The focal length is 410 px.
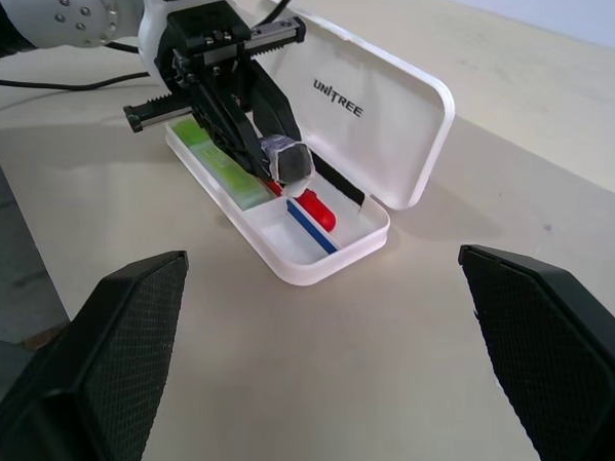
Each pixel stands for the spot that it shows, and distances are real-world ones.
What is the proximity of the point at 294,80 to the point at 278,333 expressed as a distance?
7.65 inches

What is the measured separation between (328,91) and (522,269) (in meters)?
0.235

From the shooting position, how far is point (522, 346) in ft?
0.255

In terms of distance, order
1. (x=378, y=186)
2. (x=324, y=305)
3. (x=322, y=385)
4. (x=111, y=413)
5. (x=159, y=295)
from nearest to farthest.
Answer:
(x=111, y=413) < (x=159, y=295) < (x=322, y=385) < (x=324, y=305) < (x=378, y=186)

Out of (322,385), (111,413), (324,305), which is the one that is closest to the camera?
(111,413)

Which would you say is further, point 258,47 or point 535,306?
point 258,47

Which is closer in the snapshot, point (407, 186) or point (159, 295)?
point (159, 295)

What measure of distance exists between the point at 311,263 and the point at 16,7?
0.780 feet

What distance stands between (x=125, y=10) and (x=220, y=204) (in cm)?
13.9

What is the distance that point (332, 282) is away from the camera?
24.8 cm

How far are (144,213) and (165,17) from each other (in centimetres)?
12.8

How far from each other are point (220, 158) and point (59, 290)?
0.137 meters

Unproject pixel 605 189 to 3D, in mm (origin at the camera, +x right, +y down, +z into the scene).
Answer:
(251, -35, 345)

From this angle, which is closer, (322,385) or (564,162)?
(322,385)

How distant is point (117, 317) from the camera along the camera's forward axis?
0.213 ft

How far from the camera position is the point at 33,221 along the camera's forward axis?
26.5cm

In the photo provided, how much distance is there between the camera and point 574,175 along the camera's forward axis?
0.357 metres

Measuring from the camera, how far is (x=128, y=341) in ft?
0.220

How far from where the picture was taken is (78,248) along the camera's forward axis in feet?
0.827

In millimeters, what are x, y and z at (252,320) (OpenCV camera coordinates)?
(-31, 50, 225)

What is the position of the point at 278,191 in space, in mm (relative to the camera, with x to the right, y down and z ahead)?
(-20, -27, 281)

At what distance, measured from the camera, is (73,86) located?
391 millimetres

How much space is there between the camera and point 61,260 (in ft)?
0.802
